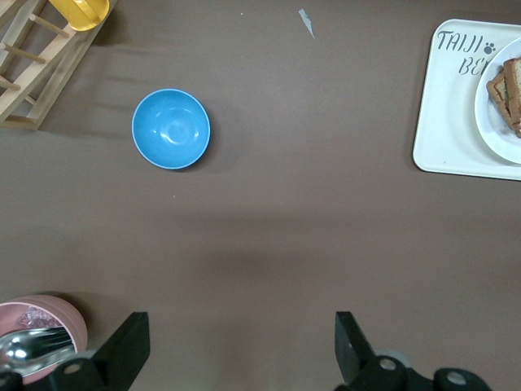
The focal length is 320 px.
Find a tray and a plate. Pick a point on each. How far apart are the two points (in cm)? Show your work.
Tray: pixel (448, 122), depth ≈ 57.5 cm
Plate: pixel (492, 126), depth ≈ 57.4 cm
Difference across the image ≈ 8.2 cm
Depth difference = 57.5 − 57.4 = 0.1 cm
Distance = √(difference across the image² + depth difference²) = √(8.2² + 0.1²) = 8.2 cm
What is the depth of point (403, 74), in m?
0.56
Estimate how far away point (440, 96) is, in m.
0.57
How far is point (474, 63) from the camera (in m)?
0.56
